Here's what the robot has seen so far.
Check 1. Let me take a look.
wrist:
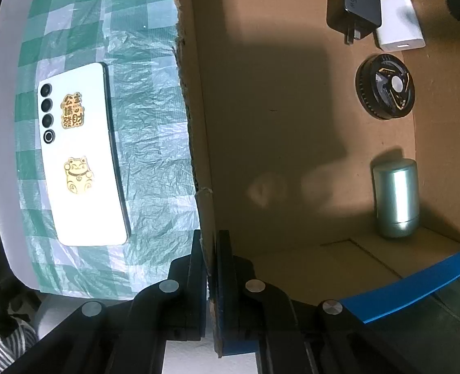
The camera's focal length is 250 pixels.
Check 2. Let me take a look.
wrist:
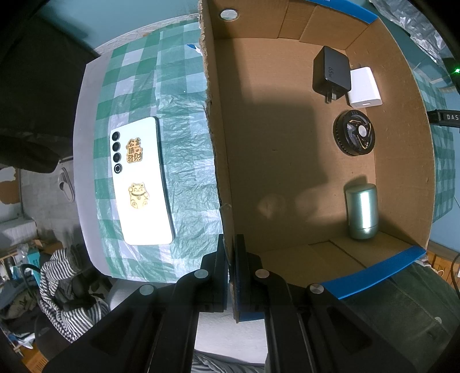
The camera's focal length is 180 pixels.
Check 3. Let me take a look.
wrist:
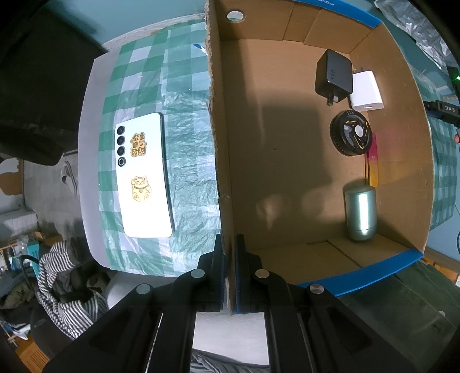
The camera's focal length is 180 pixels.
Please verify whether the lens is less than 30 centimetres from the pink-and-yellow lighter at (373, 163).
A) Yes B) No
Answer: A
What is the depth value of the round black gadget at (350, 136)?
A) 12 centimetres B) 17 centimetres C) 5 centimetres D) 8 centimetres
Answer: B
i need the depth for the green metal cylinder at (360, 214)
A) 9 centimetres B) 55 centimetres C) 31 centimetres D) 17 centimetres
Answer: D
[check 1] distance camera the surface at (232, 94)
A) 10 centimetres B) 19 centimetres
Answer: B
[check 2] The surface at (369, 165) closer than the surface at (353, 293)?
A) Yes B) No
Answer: B
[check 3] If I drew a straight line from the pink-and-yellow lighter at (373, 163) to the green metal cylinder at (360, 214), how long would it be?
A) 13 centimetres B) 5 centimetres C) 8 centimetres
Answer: C
